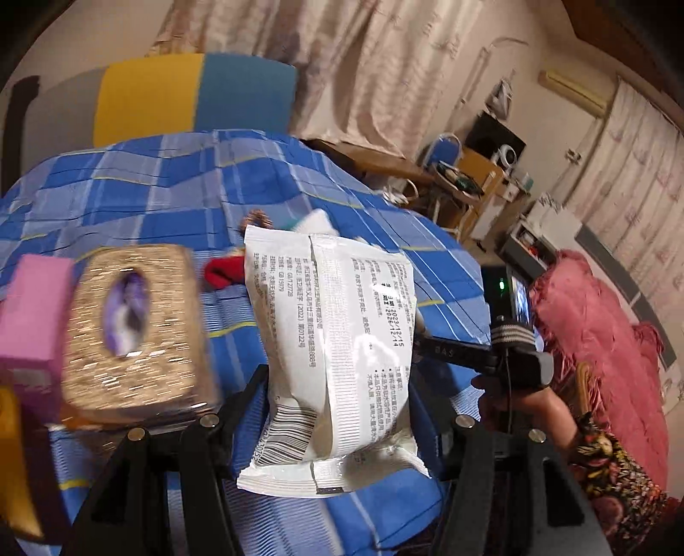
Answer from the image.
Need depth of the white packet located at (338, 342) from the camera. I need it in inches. 3.9 inches
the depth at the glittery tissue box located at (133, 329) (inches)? 5.5 inches
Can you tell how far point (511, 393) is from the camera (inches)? 7.1 inches
